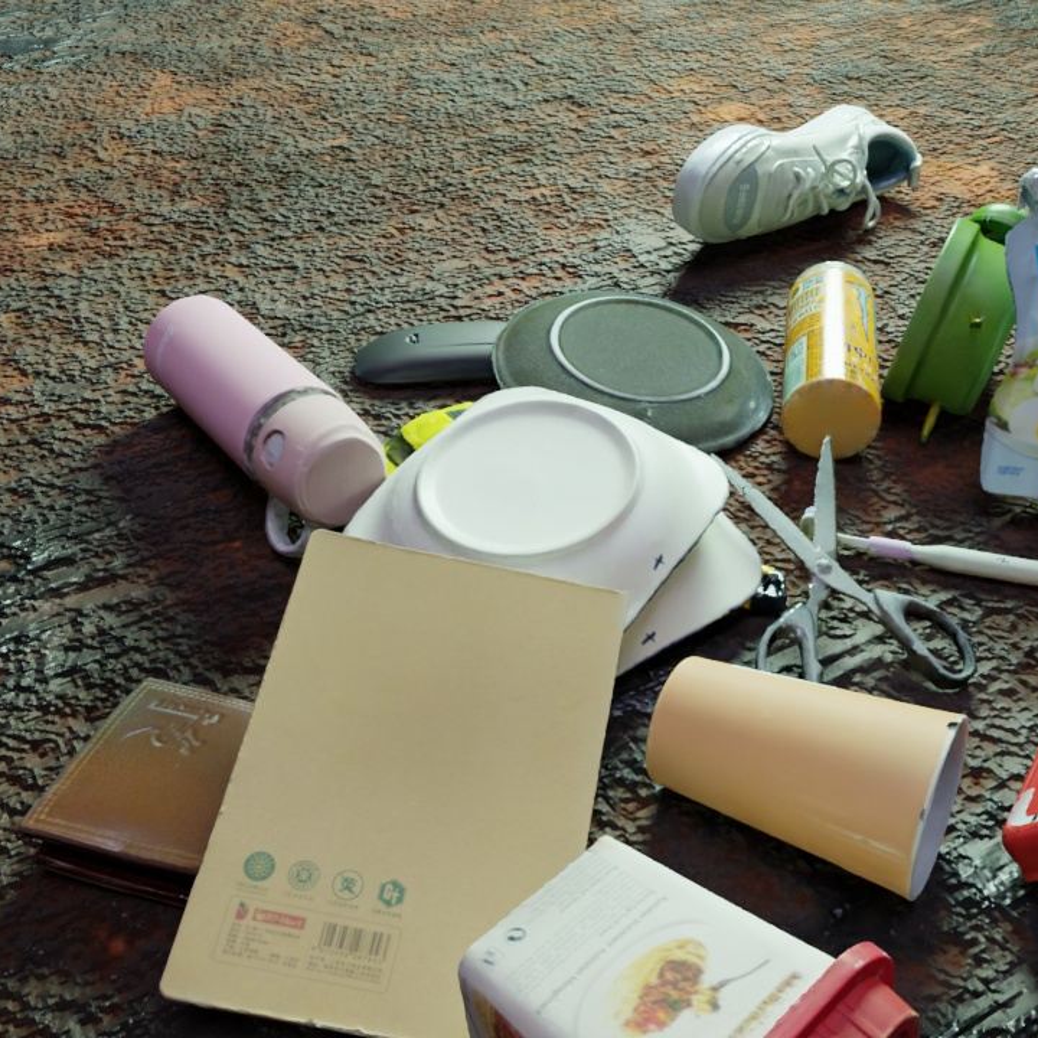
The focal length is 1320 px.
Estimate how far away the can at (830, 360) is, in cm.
82.0
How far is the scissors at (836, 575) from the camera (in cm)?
66.5
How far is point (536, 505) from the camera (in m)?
0.640
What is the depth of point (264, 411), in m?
0.712
